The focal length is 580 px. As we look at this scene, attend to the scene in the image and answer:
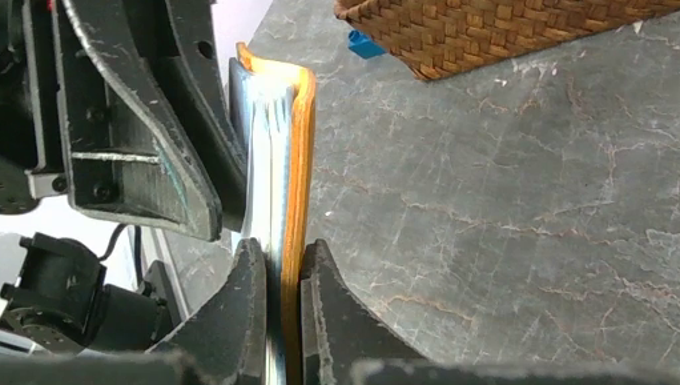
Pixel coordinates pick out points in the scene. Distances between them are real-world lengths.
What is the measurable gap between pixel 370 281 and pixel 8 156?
0.217m

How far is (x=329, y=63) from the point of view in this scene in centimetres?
51.2

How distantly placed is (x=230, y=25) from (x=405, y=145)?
0.485m

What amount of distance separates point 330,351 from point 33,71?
19.9 cm

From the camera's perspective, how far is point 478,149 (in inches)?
12.72

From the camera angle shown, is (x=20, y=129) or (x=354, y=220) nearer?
(x=20, y=129)

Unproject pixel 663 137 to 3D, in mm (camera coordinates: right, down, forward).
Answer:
(131, -22, 244)

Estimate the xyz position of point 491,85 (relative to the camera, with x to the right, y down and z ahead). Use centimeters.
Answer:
(8.6, -6.1, 33.6)

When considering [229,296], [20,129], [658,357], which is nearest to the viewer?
[229,296]

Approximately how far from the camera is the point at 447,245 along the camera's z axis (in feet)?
1.021

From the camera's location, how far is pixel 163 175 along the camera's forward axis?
194 mm

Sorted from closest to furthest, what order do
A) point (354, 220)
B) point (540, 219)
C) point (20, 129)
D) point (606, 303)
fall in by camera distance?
1. point (606, 303)
2. point (540, 219)
3. point (20, 129)
4. point (354, 220)

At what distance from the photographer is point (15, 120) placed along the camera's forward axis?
302 mm

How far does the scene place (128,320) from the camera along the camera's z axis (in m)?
0.516

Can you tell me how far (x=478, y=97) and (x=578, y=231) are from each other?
0.114 meters

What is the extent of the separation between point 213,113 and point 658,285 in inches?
6.87

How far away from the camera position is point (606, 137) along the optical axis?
0.865ft

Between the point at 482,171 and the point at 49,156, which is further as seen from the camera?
the point at 482,171

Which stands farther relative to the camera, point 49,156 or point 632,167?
point 632,167

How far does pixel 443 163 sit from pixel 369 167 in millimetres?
71

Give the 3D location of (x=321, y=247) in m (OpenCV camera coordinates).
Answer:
(-0.005, 0.013, 0.136)

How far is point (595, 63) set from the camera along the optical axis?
28.6 cm

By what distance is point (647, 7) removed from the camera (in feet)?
0.855
